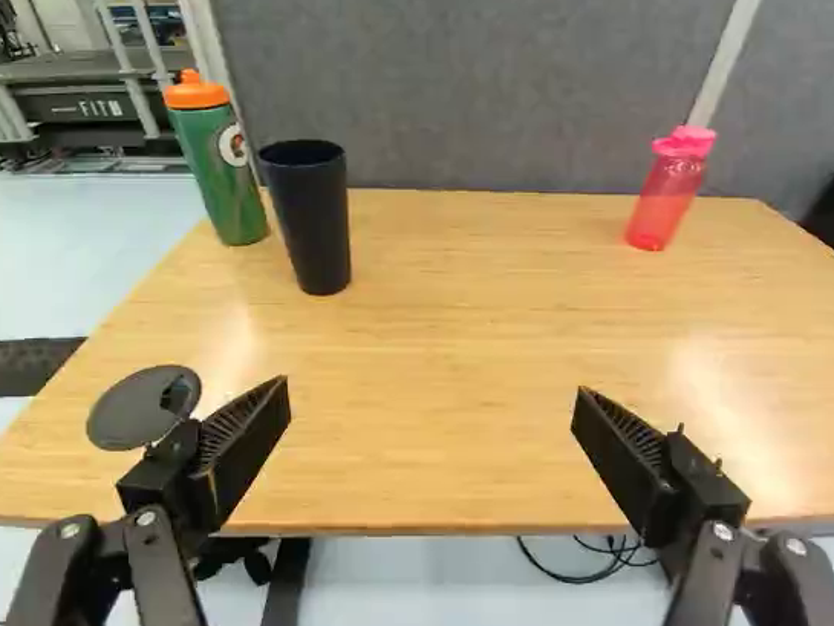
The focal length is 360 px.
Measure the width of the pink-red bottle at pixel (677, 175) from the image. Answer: roughly 6.7 cm
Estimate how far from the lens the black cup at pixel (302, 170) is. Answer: roughly 36.1 cm
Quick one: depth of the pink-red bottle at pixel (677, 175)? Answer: roughly 50.5 cm
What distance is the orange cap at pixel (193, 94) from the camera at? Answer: roughly 43.1 cm
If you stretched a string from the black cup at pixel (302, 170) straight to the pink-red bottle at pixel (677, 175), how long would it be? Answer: roughly 49.7 cm
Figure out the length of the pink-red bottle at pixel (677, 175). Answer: roughly 17.8 cm
